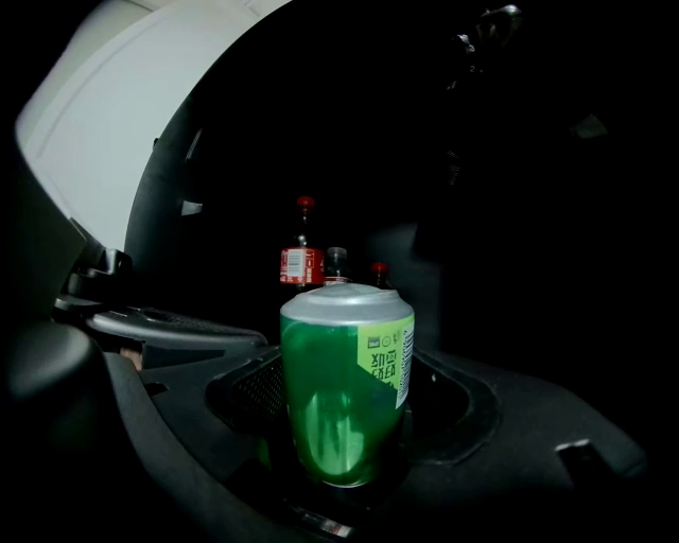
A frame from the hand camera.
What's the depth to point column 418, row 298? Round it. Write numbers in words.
twenty-five centimetres
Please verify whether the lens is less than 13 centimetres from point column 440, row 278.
no
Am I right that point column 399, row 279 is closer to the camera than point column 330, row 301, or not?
no
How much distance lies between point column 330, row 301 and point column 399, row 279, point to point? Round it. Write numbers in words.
twenty-three centimetres
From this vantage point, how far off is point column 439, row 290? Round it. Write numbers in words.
twenty-four centimetres
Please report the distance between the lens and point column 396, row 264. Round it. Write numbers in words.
twenty-seven centimetres
